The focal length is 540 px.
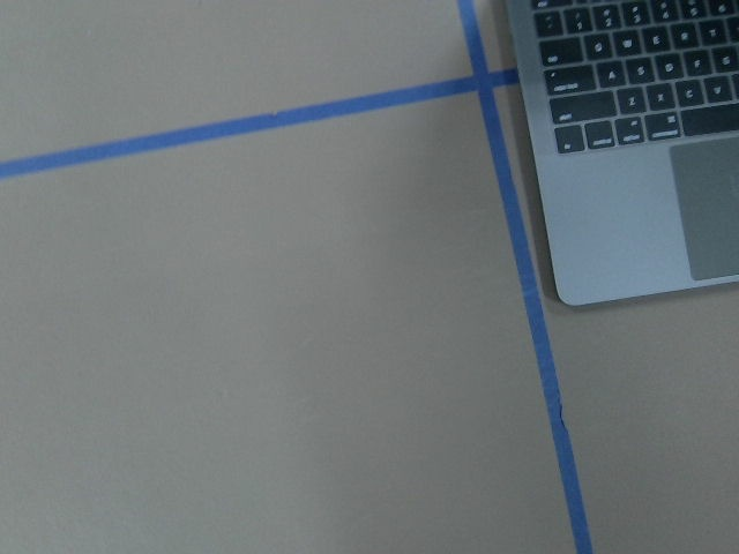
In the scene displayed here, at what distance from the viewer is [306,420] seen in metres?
0.32

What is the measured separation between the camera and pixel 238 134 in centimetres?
32.8

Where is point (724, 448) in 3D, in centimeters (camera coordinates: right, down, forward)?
(22.0, 10.5, 33.0)

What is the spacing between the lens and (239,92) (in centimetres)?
32.9

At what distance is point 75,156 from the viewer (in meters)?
0.32

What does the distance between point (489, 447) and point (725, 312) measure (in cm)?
17.1

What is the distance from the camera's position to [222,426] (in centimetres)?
32.0

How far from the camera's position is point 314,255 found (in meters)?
0.33

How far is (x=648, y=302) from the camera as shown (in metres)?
0.33

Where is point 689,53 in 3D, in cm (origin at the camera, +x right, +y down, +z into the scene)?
(20.1, -14.2, 33.5)

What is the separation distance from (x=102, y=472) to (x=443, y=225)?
25.2 cm

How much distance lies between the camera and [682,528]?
32.7cm

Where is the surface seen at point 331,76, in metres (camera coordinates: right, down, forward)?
(-0.023, -0.126, 0.332)

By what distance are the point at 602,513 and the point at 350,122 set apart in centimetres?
28.4

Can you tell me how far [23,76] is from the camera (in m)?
0.33

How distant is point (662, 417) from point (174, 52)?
0.38 metres

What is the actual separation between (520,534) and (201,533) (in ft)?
0.62

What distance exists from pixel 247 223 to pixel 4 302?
152mm
